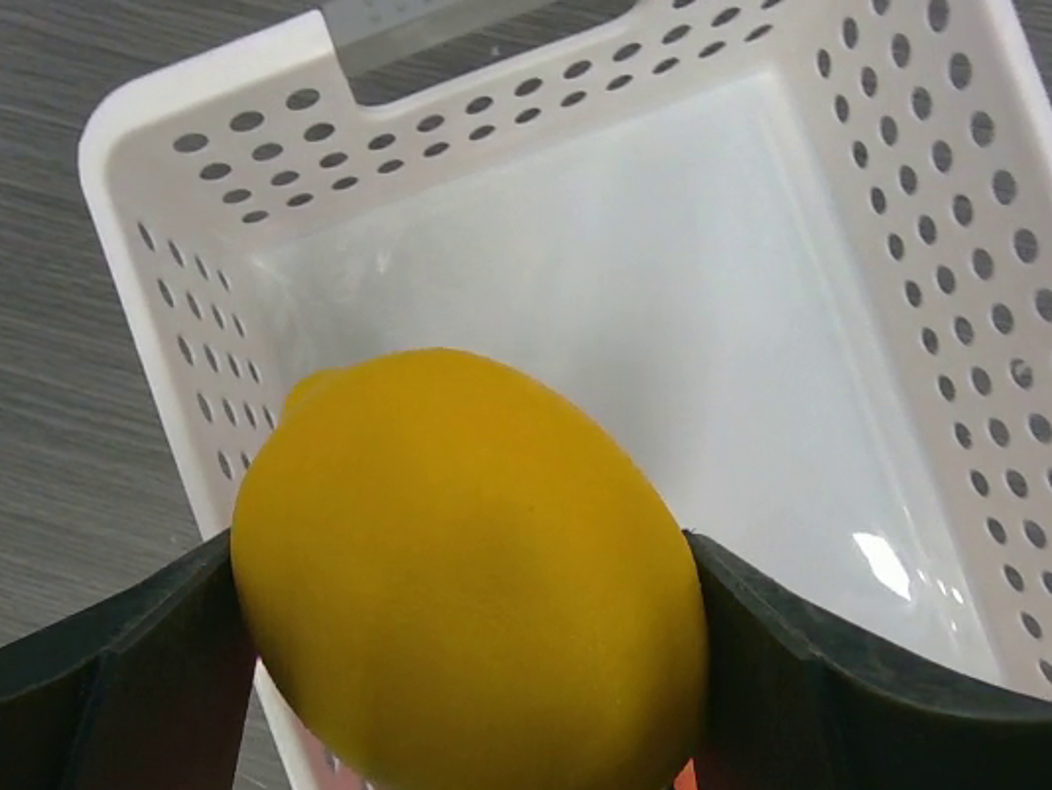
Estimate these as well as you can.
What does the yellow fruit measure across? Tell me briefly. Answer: Probably around 76 mm.
